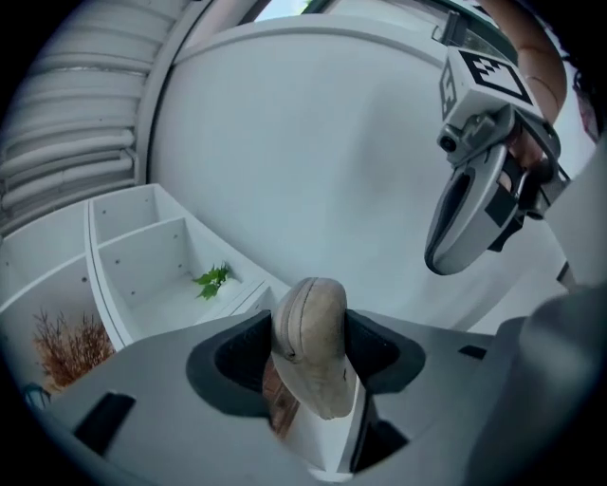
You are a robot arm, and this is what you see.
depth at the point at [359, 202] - 364 mm.
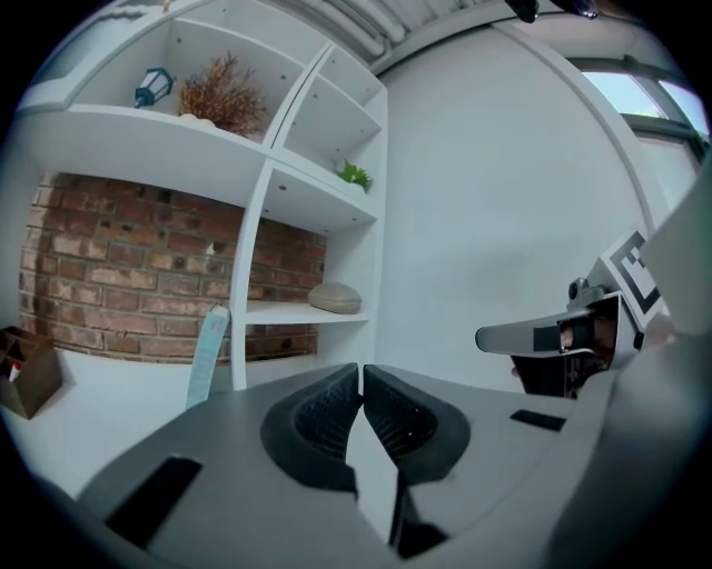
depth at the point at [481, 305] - 374 mm.
